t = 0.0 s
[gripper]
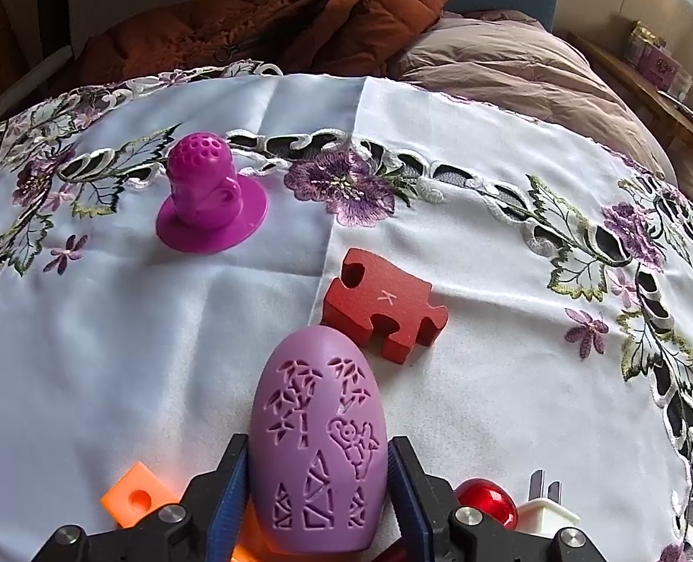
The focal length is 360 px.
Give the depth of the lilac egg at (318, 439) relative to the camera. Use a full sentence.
Judging by eye, the lilac egg at (318, 439) is 3.6 inches from the camera.
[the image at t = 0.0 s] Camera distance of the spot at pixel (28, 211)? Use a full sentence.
The spot at pixel (28, 211) appears at a camera distance of 6.8 inches.
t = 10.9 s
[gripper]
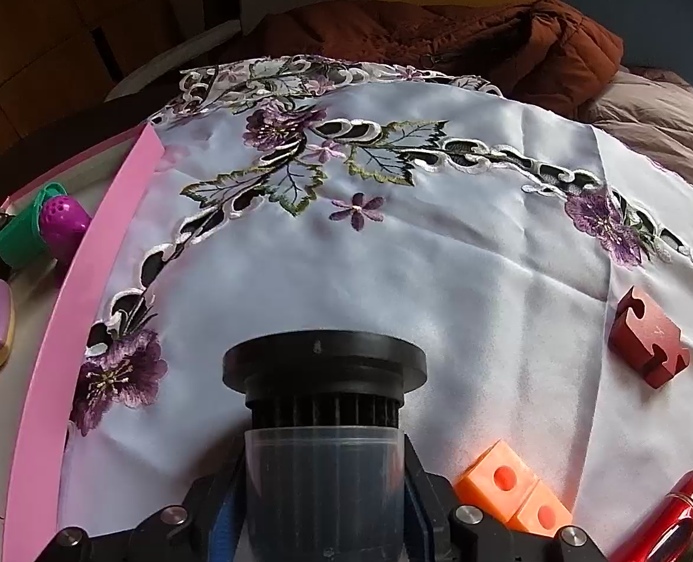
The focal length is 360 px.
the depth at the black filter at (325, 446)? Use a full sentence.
The black filter at (325, 446) appears at a camera distance of 3.0 inches.
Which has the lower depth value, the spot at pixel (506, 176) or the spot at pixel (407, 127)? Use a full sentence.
Depth-wise, of the spot at pixel (506, 176) and the spot at pixel (407, 127), the nearer is the spot at pixel (506, 176).
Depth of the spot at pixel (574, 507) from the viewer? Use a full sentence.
The spot at pixel (574, 507) has a depth from the camera of 3.7 inches.
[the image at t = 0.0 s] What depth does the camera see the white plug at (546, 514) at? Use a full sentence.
The white plug at (546, 514) sits 3.4 inches from the camera.
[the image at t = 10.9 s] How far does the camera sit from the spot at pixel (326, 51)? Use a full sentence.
The depth at the spot at pixel (326, 51) is 18.7 inches.
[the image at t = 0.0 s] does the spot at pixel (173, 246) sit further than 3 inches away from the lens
Yes.
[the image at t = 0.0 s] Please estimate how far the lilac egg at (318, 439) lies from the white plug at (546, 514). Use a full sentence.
The vector from the lilac egg at (318, 439) to the white plug at (546, 514) has a length of 3.1 inches.
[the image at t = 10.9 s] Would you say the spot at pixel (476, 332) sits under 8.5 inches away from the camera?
Yes.
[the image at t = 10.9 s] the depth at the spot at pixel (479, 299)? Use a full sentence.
The spot at pixel (479, 299) has a depth from the camera of 5.9 inches.
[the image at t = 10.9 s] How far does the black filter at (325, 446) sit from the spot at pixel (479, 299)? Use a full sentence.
The direct distance between the spot at pixel (479, 299) and the black filter at (325, 446) works out to 4.0 inches.
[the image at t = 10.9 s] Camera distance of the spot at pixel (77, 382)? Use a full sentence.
The distance between the camera and the spot at pixel (77, 382) comes out to 5.1 inches.
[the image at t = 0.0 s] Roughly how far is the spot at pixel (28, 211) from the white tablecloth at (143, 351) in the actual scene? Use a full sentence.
The distance from the spot at pixel (28, 211) to the white tablecloth at (143, 351) is 6.3 inches.
